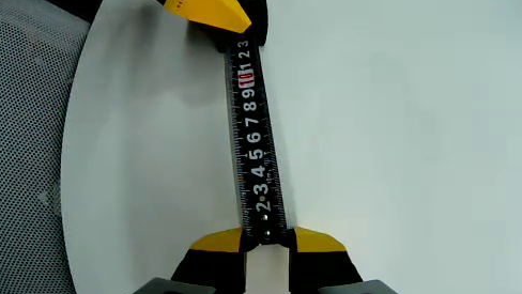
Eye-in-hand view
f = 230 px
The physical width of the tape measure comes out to 2.2 cm.
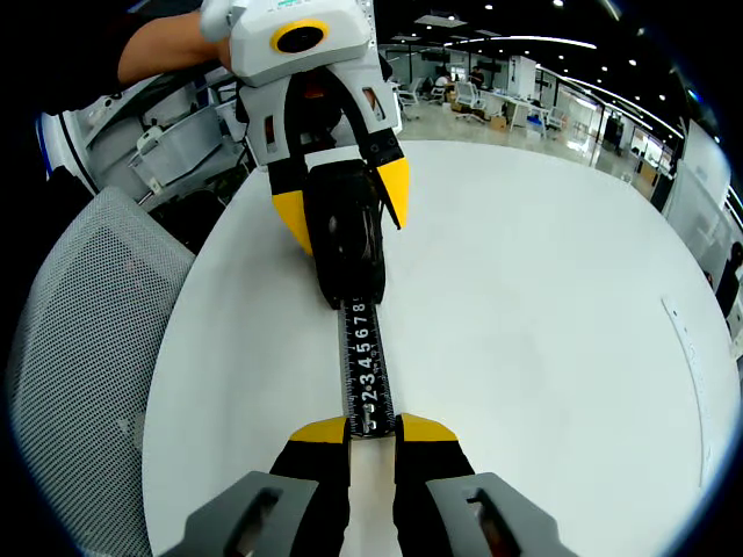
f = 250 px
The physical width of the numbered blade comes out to 2.3 cm.
